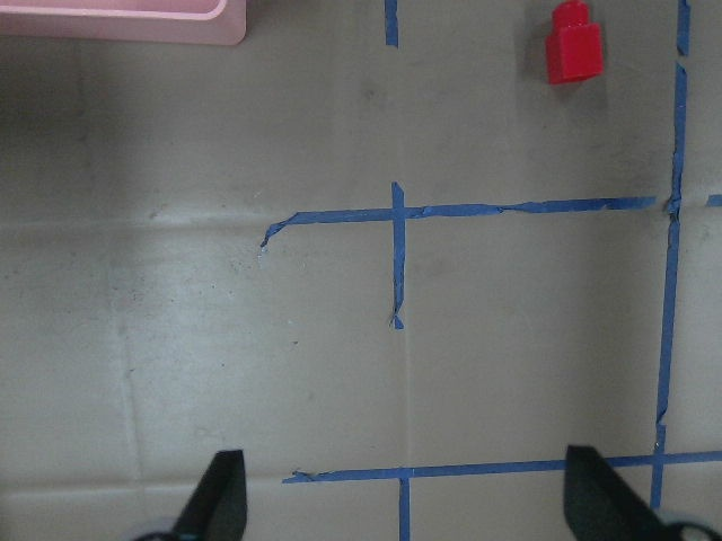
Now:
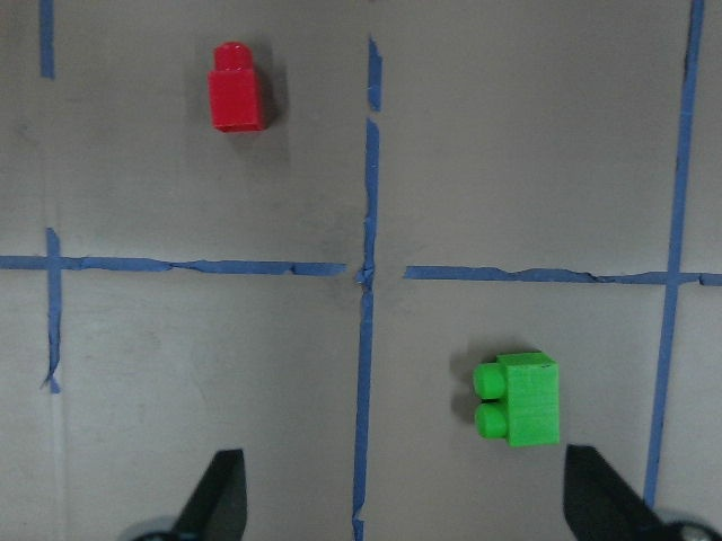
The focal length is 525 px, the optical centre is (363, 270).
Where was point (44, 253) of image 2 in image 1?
[390, 205]
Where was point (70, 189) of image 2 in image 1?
[413, 146]
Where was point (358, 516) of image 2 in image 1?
[661, 422]
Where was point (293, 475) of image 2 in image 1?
[605, 389]
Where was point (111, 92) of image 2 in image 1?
[450, 56]
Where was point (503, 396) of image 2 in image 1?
out of view
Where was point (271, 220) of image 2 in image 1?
[590, 161]
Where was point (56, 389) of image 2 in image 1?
[400, 325]
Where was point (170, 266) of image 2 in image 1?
[501, 209]
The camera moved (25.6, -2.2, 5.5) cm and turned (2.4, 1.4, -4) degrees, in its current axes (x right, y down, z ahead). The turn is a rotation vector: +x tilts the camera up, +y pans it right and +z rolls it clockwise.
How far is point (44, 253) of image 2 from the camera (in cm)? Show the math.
Same point in image 1: (390, 205)
Lens distortion: small
Without the rotation = (390, 205) rotated by (-2.4, -1.4, 4) degrees = (381, 229)
Parallax in x = 381 - 44 = 337 px
Pixels from centre = 381 - 363 = 18 px
Depth = (focal length * move right - pixels from centre * move ahead) / parallax = (525 * 25.6 - 18 * 5.5) / 337 = (13440 - 99) / 337 = 13341 / 337 = 39.6 cm
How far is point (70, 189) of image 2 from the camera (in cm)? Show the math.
Same point in image 1: (413, 146)
Lens distortion: small
Without the rotation = (413, 146) rotated by (-2.4, -1.4, 4) degrees = (407, 173)
Parallax in x = 407 - 70 = 337 px
Pixels from centre = 407 - 363 = 44 px
Depth = (focal length * move right - pixels from centre * move ahead) / parallax = (525 * 25.6 - 44 * 5.5) / 337 = (13440 - 242) / 337 = 13198 / 337 = 39.2 cm
